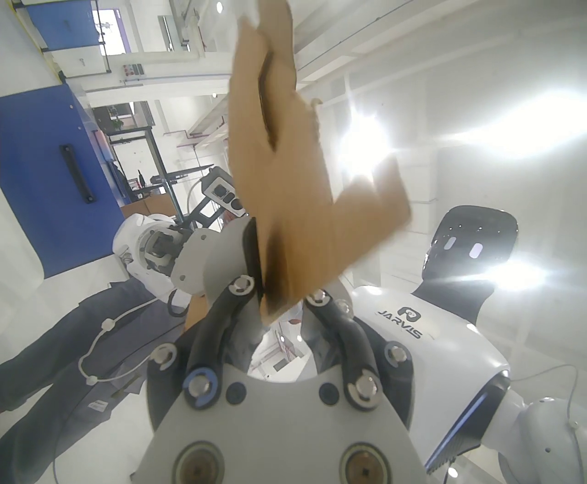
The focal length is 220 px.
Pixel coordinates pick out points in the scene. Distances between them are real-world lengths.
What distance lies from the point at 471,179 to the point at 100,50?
7.072m

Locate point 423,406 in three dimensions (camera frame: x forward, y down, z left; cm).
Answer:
(28.1, 22.2, -18.6)

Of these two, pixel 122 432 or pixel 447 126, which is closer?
pixel 122 432

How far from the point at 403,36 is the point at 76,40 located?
5.906 metres

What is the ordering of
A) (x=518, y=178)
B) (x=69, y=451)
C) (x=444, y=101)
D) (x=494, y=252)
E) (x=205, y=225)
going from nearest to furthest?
(x=205, y=225) → (x=494, y=252) → (x=69, y=451) → (x=518, y=178) → (x=444, y=101)

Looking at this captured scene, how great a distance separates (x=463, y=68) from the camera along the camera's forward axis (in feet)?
10.816

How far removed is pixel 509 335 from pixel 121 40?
921.4cm

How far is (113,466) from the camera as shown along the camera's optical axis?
130.5cm

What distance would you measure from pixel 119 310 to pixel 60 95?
24.14 inches

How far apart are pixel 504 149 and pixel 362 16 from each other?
3.596 m

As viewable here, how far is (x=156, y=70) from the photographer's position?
4.457 metres

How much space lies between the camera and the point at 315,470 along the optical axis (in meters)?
0.045

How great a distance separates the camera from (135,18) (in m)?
4.354

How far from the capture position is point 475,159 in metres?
3.438

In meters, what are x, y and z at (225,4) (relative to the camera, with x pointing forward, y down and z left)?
(4.354, -5.099, 1.289)

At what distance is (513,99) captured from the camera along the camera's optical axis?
2.926 metres

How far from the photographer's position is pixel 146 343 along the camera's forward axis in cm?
66.8

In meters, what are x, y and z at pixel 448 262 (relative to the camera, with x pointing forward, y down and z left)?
(0.461, 0.044, -0.350)

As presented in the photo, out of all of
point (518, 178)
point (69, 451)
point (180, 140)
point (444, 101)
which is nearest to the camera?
point (69, 451)

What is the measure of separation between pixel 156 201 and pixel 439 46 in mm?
5310

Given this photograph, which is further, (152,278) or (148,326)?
(148,326)

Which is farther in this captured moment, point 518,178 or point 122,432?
point 518,178

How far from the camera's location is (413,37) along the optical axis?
379.1cm
